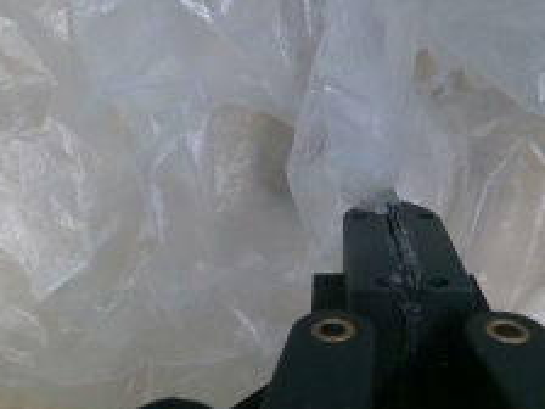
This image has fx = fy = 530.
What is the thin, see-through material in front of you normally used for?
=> Thin clear plastic like this is normally used for wrapping, packing or covering things.
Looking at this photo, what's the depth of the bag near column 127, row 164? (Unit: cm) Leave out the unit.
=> 14.7
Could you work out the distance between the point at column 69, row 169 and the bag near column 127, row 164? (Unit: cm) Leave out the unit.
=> 1.6
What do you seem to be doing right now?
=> Picking up or handling clear plastic
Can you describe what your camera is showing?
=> A black gripper with its jaws closed is in front of a crumpled mass of clear, shiny plastic that fills most of the view.
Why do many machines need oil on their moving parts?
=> Oil reduces friction, so the parts move smoothly and wear out more slowly.
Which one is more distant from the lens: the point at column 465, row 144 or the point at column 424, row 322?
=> point at column 465, row 144
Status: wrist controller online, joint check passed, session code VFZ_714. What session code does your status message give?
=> The session code is VFZ_714.
